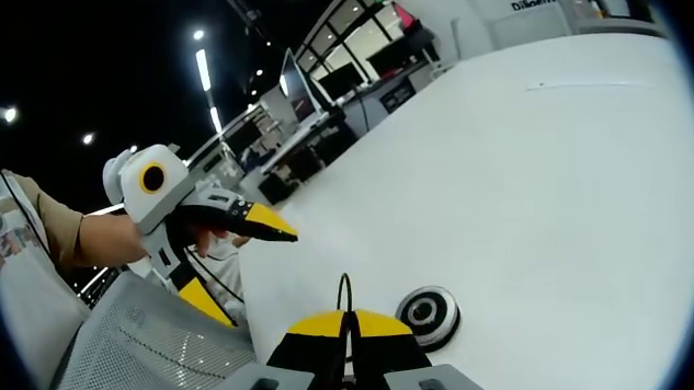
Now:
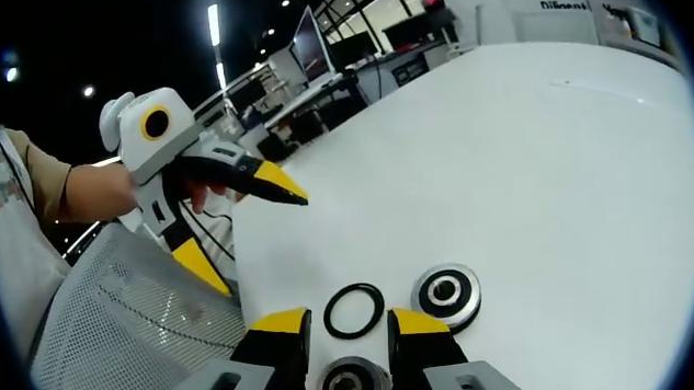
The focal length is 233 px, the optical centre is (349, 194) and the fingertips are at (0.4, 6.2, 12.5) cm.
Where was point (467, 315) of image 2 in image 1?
[444, 332]
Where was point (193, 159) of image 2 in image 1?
[192, 207]
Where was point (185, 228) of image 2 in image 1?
[190, 270]
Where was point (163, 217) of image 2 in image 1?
[169, 262]
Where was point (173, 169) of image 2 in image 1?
[176, 217]
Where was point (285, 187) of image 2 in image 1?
[274, 227]
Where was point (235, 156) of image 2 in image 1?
[228, 201]
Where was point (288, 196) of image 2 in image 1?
[279, 234]
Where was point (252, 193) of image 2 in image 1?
[250, 234]
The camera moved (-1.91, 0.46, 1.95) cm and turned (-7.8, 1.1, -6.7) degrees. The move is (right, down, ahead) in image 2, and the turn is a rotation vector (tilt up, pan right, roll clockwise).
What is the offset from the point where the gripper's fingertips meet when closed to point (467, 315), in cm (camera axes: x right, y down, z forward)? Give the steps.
Match in image 1: (444, 332)
Lens distortion: too large to triangulate
Depth ≈ 10.2 cm
Right of the camera ≈ 6.4 cm
Down from the camera ≈ 6.6 cm
From the fingertips = (right, down, depth) − fingertips = (6.4, 6.6, 10.2) − (0.4, 6.2, 12.5) = (6.0, 0.4, -2.3) cm
If I closed now, would that point be between the fingertips? no
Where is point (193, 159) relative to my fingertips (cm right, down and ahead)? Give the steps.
Match in image 1: (192, 207)
Lens distortion: too large to triangulate
Depth ≈ 16.9 cm
Right of the camera ≈ -13.6 cm
Down from the camera ≈ -3.1 cm
From the fingertips = (right, down, depth) − fingertips = (-13.6, -3.1, 16.9) − (0.4, 6.2, 12.5) = (-14.0, -9.3, 4.4) cm
If I closed now, would that point be between the fingertips? no
